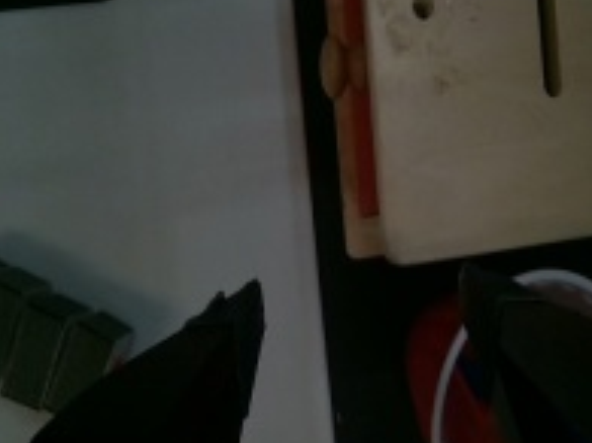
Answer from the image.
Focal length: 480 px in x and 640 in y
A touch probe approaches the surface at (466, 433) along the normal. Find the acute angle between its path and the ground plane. 22 deg
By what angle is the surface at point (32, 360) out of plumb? 87 deg
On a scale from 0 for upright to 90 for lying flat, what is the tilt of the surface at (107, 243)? 90 deg
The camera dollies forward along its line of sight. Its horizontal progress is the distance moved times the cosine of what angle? 86 deg
